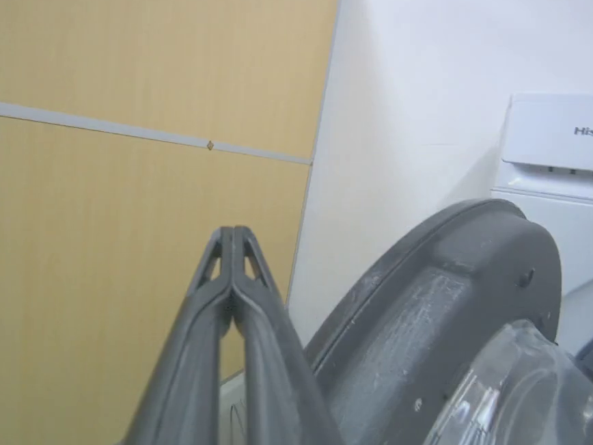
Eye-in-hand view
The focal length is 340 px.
depth of the point at (65,175)
[cm] Number only.

48.8

Okay, the point at (108,32) versus the point at (453,63): which one's closer to the camera?

point at (108,32)

What depth would a depth sensor at the camera report for the point at (395,174) (cm)? Number only.

103.3

camera to the point at (143,87) distance pls
[cm] Number only.

56.7

What distance is there between the point at (65,175) and the point at (453,63) (cm)? Number only.

94.9

If I'm looking through this camera, how far away is the point at (341,52) (cm)? Number only.

103.8

Depth estimate for the point at (476,340), please. [cm] Number only.

23.1

